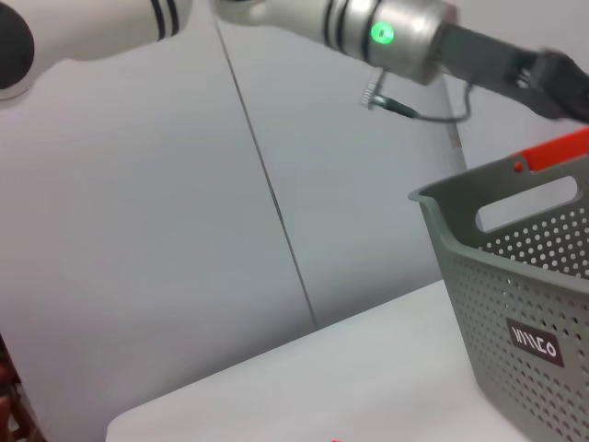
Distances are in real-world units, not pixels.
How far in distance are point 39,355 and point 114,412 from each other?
0.13 m

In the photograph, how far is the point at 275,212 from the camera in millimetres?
826

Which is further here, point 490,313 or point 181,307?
point 181,307

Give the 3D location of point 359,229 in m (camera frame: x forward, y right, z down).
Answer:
(0.855, 0.092, 0.010)

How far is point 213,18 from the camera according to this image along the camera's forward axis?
0.76 m

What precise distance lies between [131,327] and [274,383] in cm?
24.1

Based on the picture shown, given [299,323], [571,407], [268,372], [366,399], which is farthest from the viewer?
[299,323]

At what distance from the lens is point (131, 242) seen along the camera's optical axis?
781 millimetres

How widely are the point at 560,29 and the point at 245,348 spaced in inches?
23.19

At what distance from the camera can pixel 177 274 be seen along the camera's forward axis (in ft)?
2.64

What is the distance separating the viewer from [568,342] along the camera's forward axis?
12.84 inches

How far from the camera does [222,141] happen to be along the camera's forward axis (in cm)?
79.4

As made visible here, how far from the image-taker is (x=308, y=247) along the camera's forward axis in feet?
2.77

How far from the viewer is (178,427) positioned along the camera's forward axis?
659mm

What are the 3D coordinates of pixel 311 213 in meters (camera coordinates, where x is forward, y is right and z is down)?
(0.837, 0.018, -0.015)

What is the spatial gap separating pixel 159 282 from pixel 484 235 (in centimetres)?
46.4

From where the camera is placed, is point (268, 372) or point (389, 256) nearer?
point (268, 372)

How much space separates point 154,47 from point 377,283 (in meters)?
0.47

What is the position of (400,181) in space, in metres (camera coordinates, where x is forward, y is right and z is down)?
(0.850, 0.154, -0.063)

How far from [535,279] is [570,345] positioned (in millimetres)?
44

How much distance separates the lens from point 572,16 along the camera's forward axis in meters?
0.58

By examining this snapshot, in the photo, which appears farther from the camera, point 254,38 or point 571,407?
point 254,38

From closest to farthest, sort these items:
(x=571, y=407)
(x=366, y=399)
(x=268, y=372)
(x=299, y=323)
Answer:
(x=571, y=407) < (x=366, y=399) < (x=268, y=372) < (x=299, y=323)
